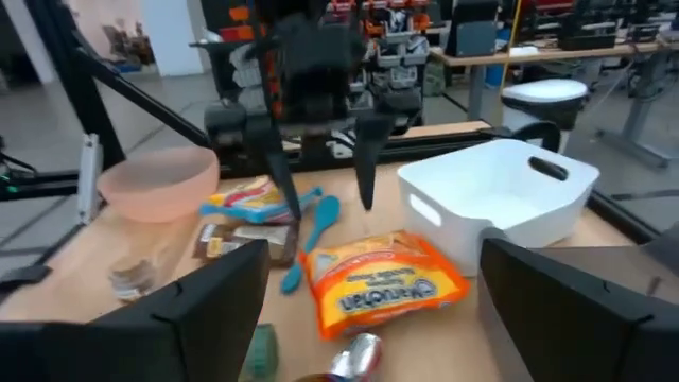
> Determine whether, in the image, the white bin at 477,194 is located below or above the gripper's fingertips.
Above.
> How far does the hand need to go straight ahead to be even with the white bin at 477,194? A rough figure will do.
14 inches.
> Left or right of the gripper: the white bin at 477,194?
Right.
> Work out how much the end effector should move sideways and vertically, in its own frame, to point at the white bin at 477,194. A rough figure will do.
Right: 7 inches / down: 5 inches.
